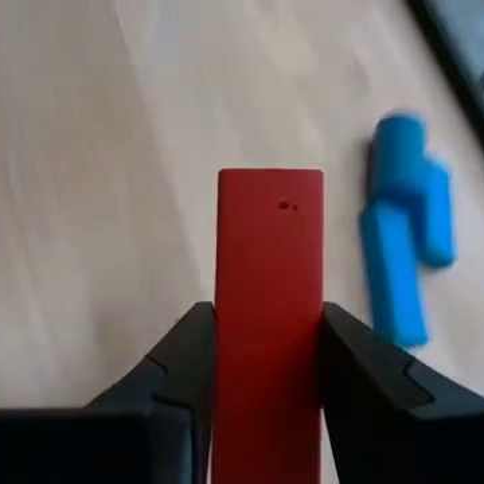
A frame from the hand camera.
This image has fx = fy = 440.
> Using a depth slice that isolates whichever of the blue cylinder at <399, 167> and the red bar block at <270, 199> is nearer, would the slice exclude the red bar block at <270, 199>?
no
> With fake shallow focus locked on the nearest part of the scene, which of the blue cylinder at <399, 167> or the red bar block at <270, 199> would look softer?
the blue cylinder
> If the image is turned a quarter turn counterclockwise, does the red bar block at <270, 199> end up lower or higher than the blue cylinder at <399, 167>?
lower
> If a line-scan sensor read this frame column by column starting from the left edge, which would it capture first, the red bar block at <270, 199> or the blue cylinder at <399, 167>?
the red bar block
